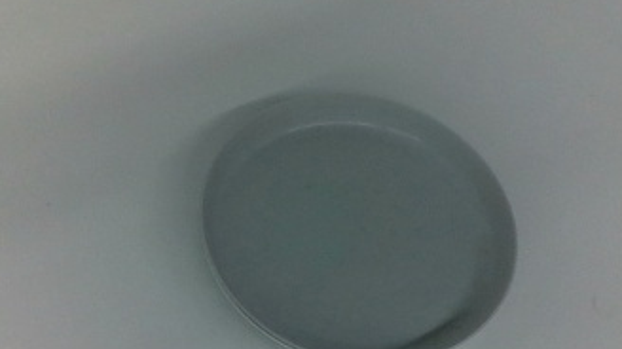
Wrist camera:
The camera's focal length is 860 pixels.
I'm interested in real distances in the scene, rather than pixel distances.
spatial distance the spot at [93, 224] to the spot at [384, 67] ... 23 centimeters
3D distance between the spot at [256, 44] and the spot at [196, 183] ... 12 centimeters
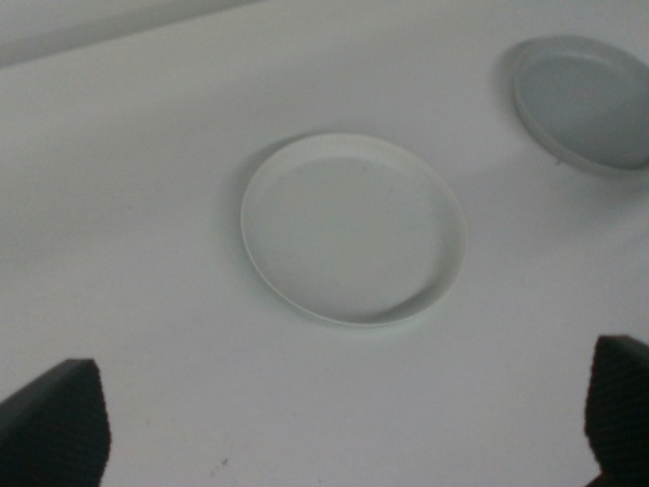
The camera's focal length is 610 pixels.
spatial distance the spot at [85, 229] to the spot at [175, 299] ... 9 centimeters
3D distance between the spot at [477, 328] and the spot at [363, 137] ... 20 centimeters
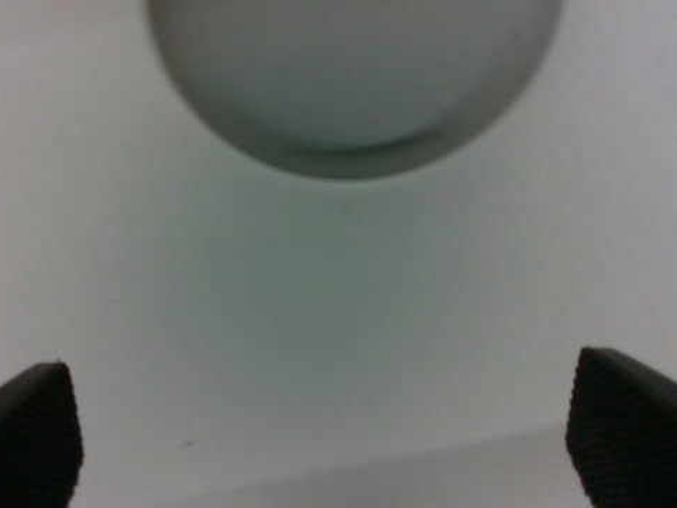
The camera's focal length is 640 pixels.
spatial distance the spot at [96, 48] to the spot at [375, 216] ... 16 centimeters
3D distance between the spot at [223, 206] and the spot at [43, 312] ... 10 centimeters
